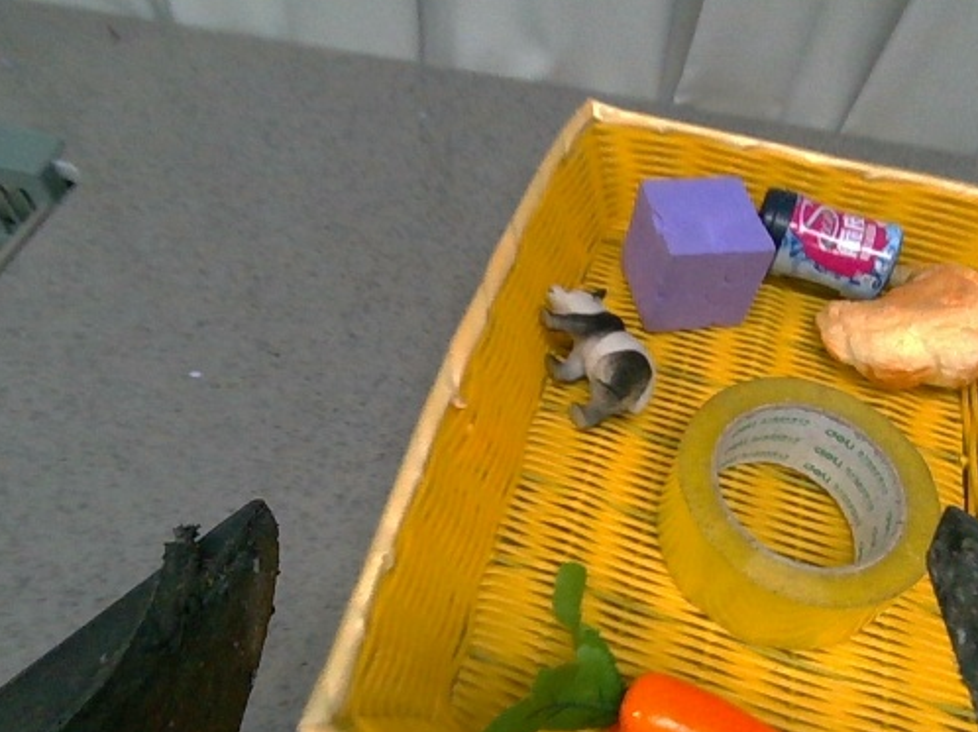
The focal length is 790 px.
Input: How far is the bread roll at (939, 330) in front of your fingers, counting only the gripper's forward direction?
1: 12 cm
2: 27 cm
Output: 2: 27 cm
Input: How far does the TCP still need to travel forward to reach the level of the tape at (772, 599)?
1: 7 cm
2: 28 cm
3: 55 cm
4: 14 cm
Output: 4: 14 cm
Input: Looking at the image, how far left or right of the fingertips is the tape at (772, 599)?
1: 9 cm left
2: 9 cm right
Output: 2: 9 cm right
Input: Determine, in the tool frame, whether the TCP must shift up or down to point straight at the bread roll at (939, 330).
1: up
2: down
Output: 2: down
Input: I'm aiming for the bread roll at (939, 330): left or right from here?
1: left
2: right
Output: 2: right
